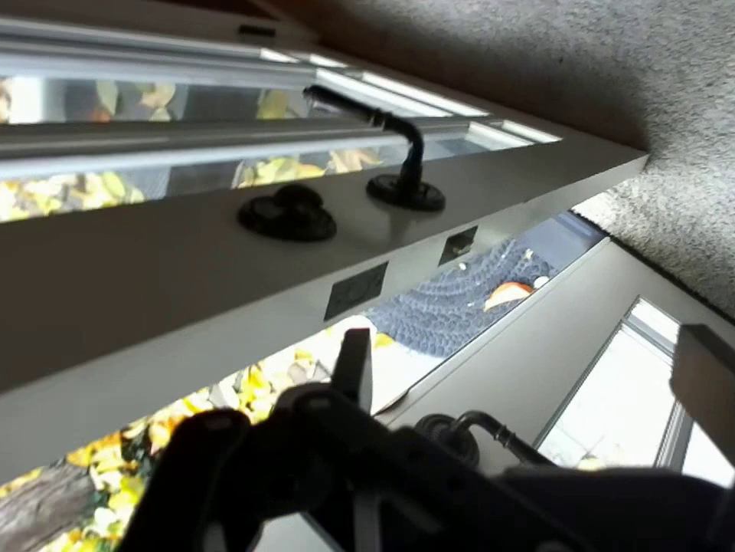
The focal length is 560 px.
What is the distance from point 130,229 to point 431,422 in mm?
328

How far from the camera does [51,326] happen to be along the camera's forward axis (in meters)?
0.227

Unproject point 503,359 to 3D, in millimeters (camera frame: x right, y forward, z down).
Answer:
(158, 641, 98)

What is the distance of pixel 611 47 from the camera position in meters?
1.125

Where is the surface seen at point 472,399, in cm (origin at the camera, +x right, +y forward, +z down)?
(10.9, 57.0, 12.7)

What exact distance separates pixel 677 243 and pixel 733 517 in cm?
123.7

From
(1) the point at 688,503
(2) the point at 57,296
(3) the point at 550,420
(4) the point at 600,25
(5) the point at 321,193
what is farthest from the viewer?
(4) the point at 600,25

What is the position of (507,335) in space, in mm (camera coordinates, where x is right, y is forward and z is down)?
(175, 683, 74)

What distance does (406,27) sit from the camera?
140.5 cm

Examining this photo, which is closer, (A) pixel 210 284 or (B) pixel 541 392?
(A) pixel 210 284

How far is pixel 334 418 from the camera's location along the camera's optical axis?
11.0cm

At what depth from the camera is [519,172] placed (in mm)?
624

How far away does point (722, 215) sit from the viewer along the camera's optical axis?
1076 millimetres

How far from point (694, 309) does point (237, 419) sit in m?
1.098

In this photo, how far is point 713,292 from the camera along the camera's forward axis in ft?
3.679

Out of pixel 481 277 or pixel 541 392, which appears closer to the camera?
pixel 541 392

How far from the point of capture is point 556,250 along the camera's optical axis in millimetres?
1357

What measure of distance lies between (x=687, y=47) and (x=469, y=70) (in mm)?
479

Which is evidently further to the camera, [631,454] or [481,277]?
[481,277]

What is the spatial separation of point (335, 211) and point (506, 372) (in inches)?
12.86

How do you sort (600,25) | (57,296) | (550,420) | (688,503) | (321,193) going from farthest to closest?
(600,25) > (550,420) > (321,193) > (57,296) > (688,503)

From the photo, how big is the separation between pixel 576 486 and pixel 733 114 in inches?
47.10

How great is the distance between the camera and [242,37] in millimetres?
1262
